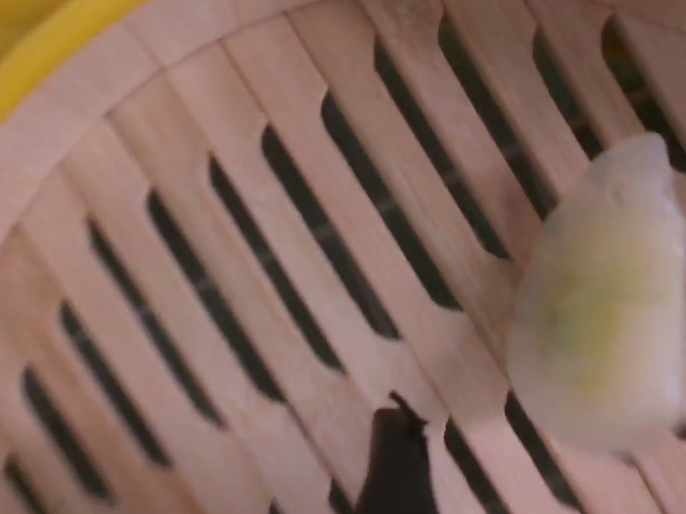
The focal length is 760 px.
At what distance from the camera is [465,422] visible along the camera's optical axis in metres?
0.156

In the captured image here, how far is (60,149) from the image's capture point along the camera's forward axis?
0.148 metres

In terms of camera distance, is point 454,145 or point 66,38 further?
point 454,145

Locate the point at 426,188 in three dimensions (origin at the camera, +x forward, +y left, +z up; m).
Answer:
(0.158, -0.017, 0.014)

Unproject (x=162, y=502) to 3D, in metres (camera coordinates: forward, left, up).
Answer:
(0.154, 0.037, -0.051)

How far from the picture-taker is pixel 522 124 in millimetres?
158

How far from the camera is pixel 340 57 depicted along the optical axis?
157mm

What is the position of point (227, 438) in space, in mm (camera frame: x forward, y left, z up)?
(155, 24, -38)

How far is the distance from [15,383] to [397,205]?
0.087 metres

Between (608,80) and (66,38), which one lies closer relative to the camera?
(66,38)

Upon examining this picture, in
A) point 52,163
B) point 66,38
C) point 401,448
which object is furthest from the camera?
point 52,163

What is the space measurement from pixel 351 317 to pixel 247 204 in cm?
3.2

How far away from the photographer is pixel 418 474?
0.306 ft

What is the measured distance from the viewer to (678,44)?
6.16 inches

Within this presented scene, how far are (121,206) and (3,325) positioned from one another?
0.034 meters

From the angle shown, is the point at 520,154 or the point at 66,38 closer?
the point at 66,38

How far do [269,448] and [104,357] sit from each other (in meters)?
0.039

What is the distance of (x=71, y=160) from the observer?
153 millimetres

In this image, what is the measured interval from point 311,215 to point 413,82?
0.112 ft

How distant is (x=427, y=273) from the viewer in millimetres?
158

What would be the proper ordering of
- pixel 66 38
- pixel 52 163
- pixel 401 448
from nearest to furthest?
pixel 401 448
pixel 66 38
pixel 52 163

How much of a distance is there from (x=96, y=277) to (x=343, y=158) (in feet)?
0.186

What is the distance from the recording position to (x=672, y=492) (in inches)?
6.24
